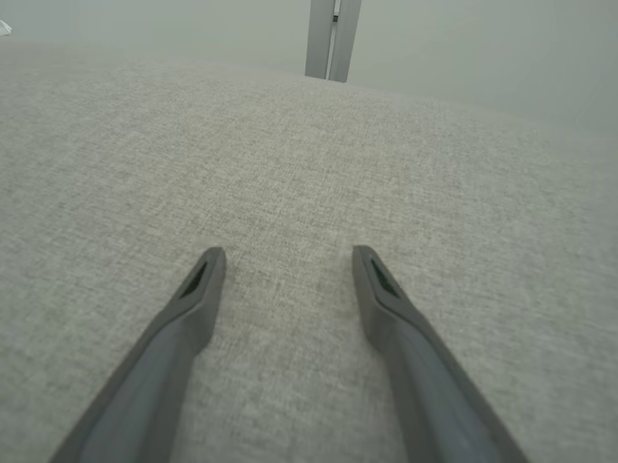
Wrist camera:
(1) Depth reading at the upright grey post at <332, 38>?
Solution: Around 52.8 cm.
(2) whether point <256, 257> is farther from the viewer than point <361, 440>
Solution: Yes.
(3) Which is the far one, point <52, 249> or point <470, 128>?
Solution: Point <470, 128>.
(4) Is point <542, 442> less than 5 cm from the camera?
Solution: No.
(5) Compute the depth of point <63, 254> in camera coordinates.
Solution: Around 9.8 cm.
